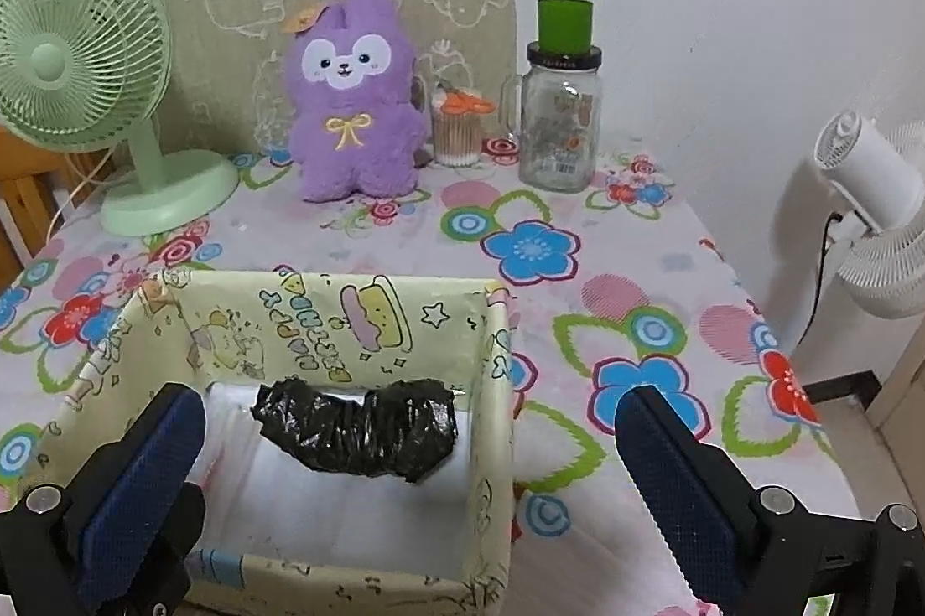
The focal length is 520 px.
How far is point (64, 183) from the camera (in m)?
0.66
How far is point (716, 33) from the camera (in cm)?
51.8
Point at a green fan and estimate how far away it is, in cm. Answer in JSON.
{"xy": [70, 32], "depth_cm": 32.7}
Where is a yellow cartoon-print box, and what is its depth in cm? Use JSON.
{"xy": [330, 330], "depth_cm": 26.6}
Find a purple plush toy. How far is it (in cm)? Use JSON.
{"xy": [359, 133], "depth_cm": 47.8}
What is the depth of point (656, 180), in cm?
50.4
